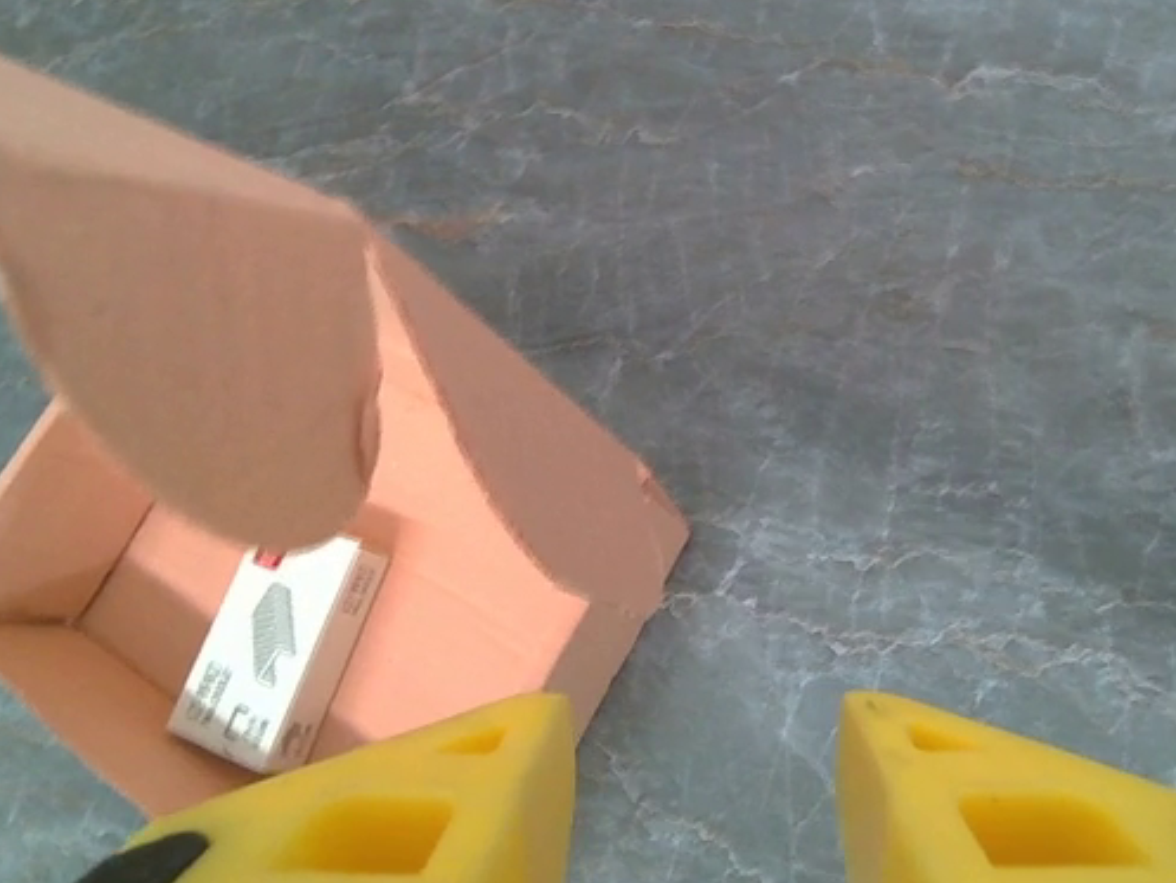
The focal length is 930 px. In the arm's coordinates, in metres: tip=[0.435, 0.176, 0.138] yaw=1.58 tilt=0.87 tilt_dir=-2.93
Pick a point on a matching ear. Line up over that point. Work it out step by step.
Matching ear: at (197, 361)
Spot straight below the gripper: (833, 755)
Gap right in the picture ≈ -0.039 m
Gap up in the picture ≈ 0.031 m
Picture right, in the arm's axes = (cos(yaw), sin(yaw)) = (cos(1.58), sin(1.58)) = (-0.009, 1.000)
Picture up, in the arm's axes = (-sin(yaw), cos(yaw)) = (-1.000, -0.009)
Move = gap right × picture right + gap up × picture up = -0.039 × (-0.009, 1.000) + 0.031 × (-1.000, -0.009) = (-0.031, -0.039) m
Goal = tip + move = (0.435, 0.176) + (-0.031, -0.039) = (0.404, 0.137) m
Distance to move = √((-0.031)² + (-0.039)²) = 0.050 m
Lined up already (within 0.02 m)? 0.050 ≥ 0.02, so no
